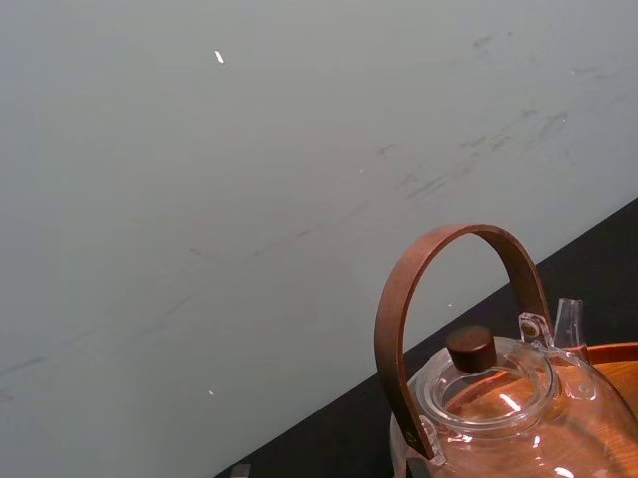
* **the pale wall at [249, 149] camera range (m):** 0.384
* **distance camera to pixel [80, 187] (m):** 0.352
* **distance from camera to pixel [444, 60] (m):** 0.428
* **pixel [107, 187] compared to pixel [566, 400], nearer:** pixel [566, 400]
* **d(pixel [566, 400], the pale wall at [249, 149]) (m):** 0.315
